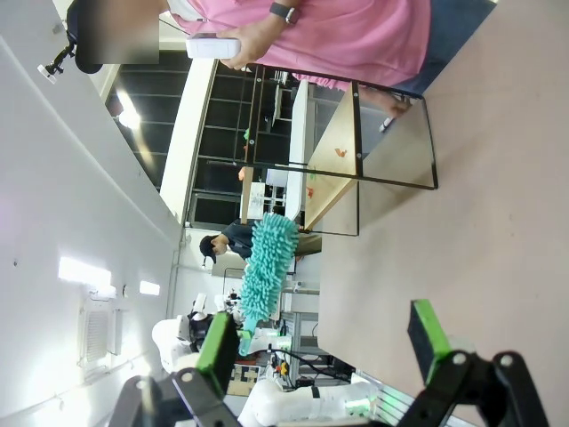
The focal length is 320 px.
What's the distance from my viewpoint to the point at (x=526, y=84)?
around 29.4cm
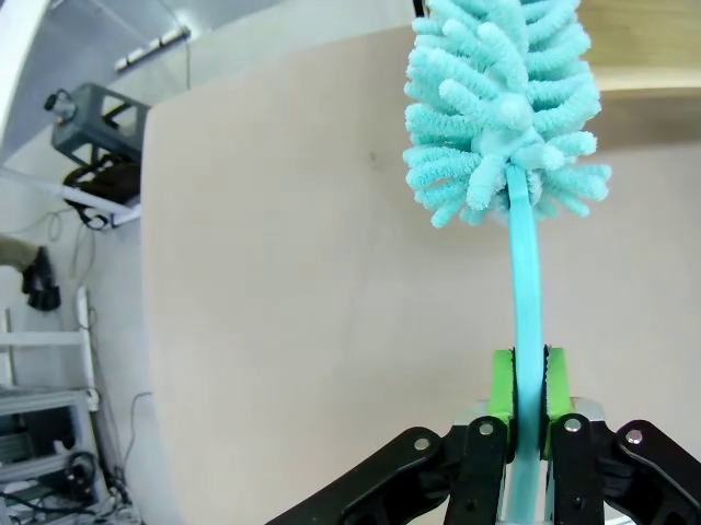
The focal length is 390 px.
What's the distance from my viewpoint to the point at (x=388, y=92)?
around 37.1cm
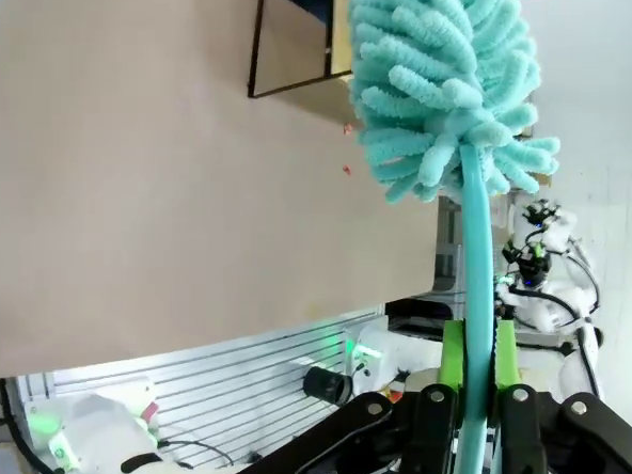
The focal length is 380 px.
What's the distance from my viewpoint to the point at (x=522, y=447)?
around 7.1cm
